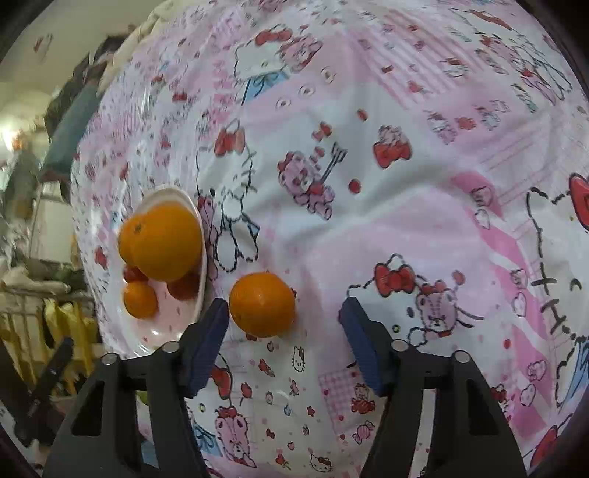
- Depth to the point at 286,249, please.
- 0.155 m
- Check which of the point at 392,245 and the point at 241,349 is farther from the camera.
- The point at 241,349
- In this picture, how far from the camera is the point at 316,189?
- 0.150 m
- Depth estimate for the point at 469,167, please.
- 0.095 m
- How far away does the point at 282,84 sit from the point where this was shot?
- 0.166 m
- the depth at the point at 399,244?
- 0.117 m
